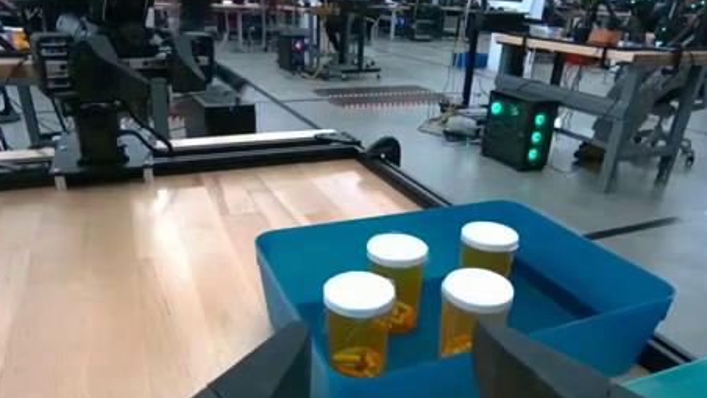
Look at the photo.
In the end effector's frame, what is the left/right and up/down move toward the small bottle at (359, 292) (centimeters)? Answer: Left by 0.7 cm; down by 7.7 cm.
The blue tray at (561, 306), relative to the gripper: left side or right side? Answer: Right!
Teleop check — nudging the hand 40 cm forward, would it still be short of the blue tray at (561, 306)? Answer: no
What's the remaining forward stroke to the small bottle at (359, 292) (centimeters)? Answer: About 19.8 cm.
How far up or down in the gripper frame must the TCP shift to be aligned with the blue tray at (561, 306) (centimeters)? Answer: Down by 13.5 cm.
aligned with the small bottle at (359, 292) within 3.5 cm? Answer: no
